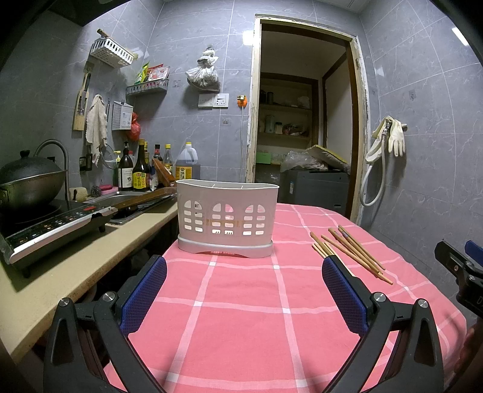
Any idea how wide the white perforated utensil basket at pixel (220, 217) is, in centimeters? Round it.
I'd say 18 cm.

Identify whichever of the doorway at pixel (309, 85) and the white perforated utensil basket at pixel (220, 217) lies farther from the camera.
Farther: the doorway

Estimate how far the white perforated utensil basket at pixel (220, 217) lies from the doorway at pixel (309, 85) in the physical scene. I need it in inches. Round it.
It comes to 98 in.

